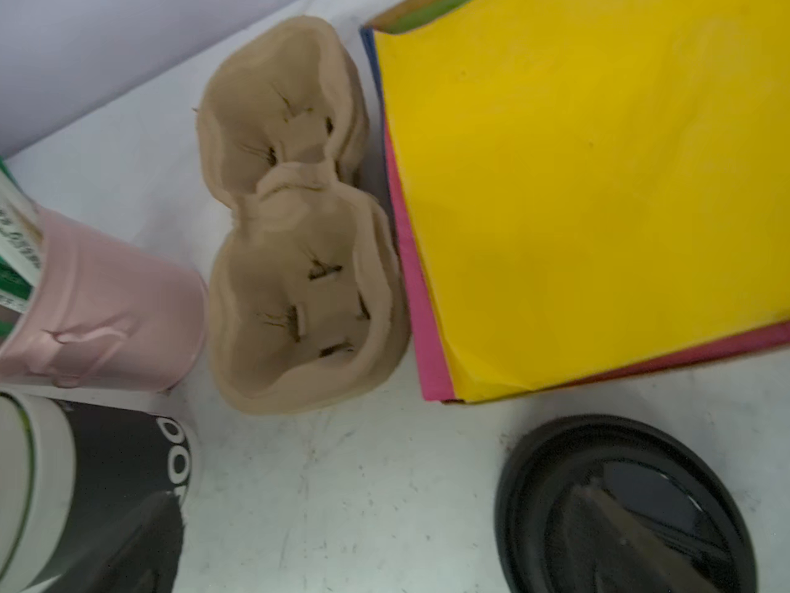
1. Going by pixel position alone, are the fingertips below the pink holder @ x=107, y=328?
Yes.
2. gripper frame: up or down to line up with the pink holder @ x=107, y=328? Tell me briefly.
Move the gripper down.
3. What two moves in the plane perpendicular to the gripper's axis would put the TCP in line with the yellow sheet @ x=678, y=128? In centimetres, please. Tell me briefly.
It's 12.8 centimetres right and 6.3 centimetres up.
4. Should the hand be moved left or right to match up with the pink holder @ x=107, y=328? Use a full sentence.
Horizontally, the pink holder @ x=107, y=328 is offset from the gripper to the left.
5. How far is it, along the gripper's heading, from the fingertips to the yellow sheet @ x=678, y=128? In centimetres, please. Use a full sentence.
The approach-axis offset between the TCP and the yellow sheet @ x=678, y=128 is 12.0 centimetres.
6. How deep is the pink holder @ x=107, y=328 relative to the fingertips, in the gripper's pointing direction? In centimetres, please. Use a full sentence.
Only counting the approach direction, the pink holder @ x=107, y=328 is forward of the fingertip plane by 12.5 centimetres.
